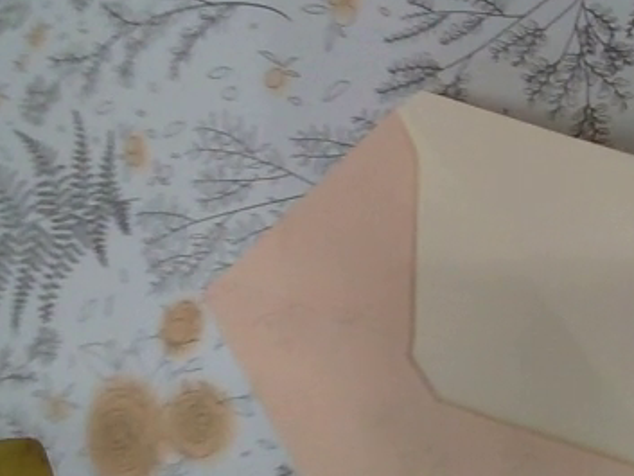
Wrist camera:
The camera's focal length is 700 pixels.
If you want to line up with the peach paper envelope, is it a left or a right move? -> right
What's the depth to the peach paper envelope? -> 23.3 cm
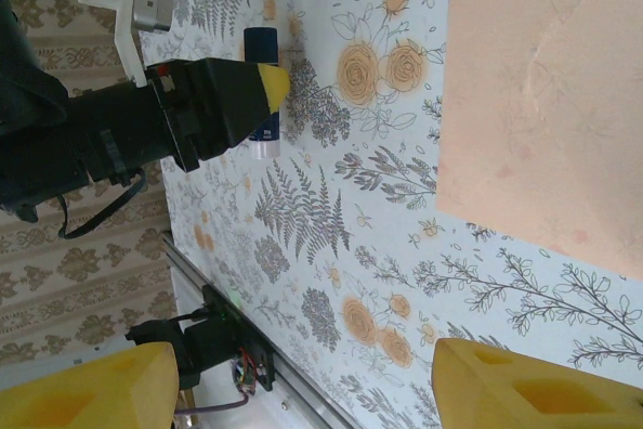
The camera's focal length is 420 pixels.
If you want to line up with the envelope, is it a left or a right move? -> right
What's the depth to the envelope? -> 19.2 cm
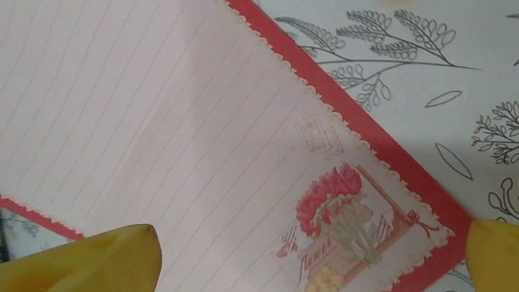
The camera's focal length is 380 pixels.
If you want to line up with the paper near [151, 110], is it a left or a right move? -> left
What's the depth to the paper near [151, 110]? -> 16.5 cm
